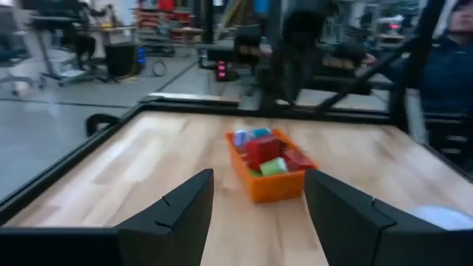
**Along the approach axis only, how far from the fingertips to the orange basket @ (267, 188)?**
Approx. 21.0 centimeters.

**how far to strafe and how far to raise or lower to aim at the orange basket @ (267, 188)**
I'd say 3.2 centimeters to the right and 13.9 centimeters down.

